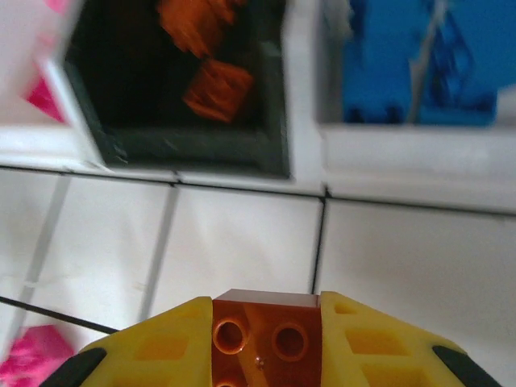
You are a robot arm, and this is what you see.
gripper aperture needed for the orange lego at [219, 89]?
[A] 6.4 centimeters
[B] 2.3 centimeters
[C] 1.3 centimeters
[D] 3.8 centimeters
[D] 3.8 centimeters
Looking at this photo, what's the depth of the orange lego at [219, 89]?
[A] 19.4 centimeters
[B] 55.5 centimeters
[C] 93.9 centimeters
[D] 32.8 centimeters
[A] 19.4 centimeters
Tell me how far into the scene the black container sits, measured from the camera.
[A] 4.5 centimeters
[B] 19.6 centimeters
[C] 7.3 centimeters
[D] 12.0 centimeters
[B] 19.6 centimeters
